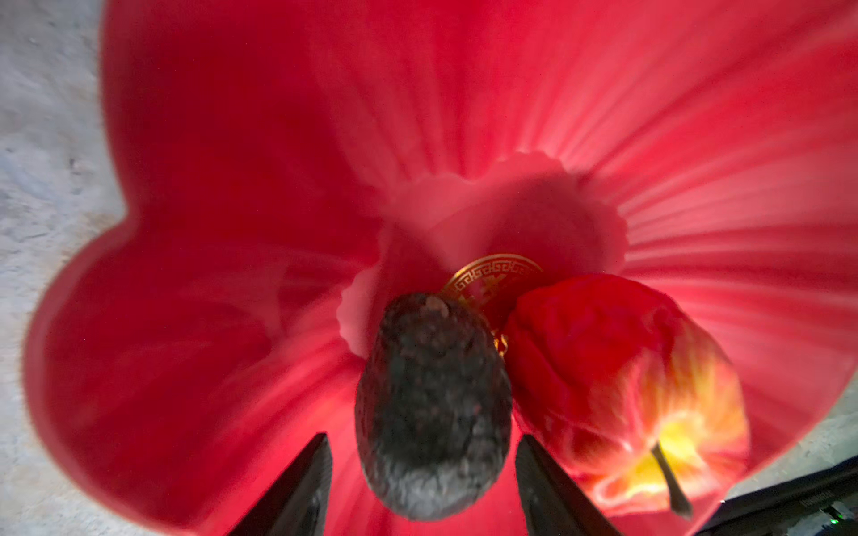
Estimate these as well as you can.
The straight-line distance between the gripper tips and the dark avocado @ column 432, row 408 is 1.5 cm.
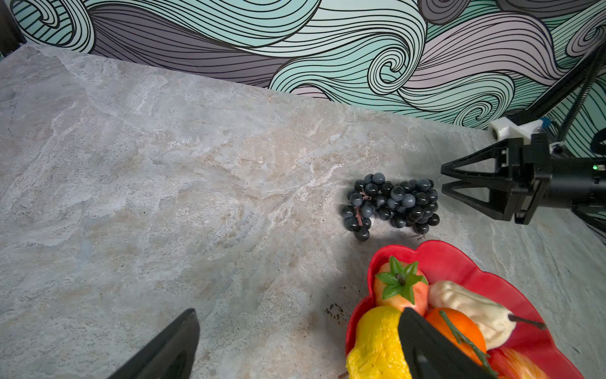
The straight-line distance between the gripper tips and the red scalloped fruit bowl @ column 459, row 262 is 26.3 cm.
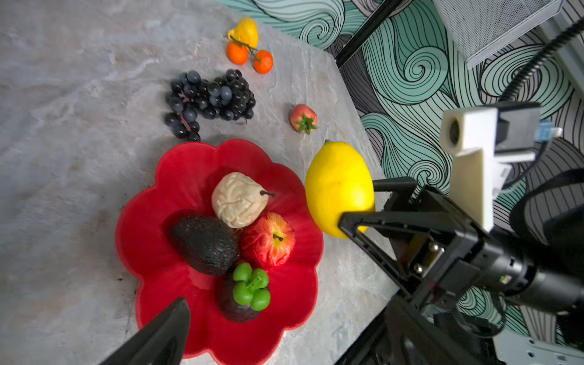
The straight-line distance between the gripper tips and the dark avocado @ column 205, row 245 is 15.5 cm.
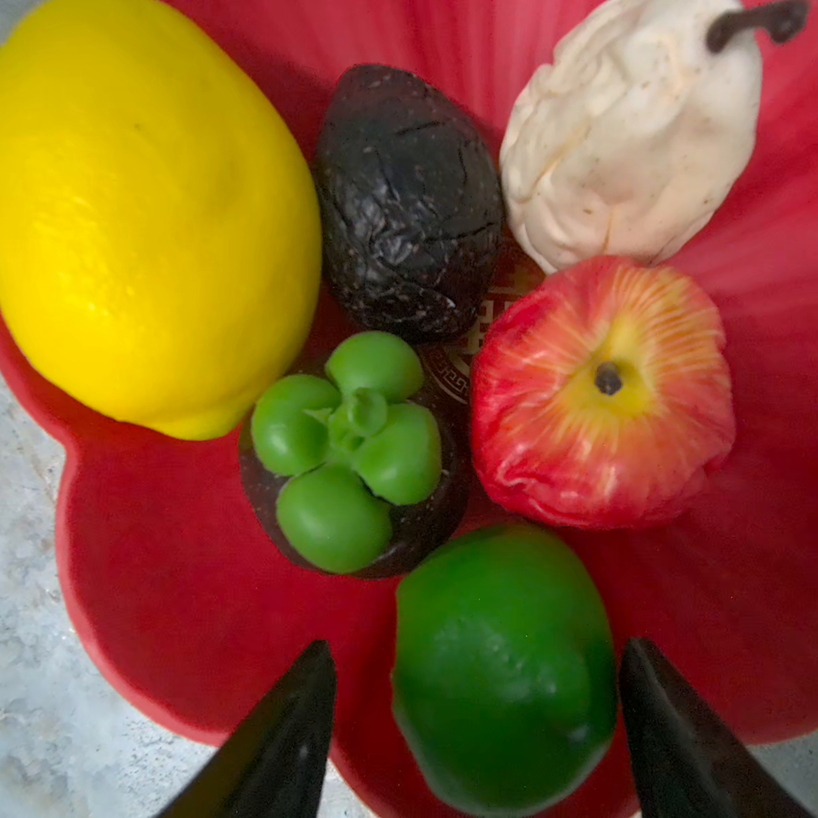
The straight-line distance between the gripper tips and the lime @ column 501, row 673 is 1.4 cm.
